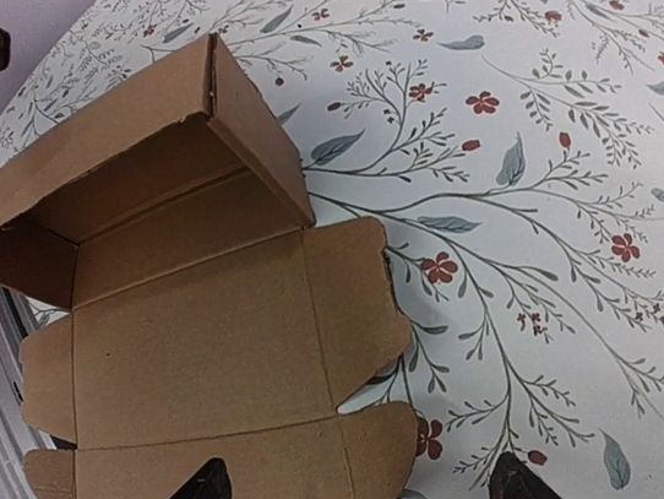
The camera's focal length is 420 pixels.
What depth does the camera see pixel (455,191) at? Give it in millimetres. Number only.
192

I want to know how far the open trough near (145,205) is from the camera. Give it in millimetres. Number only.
246

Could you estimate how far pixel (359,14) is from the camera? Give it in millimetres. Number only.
261

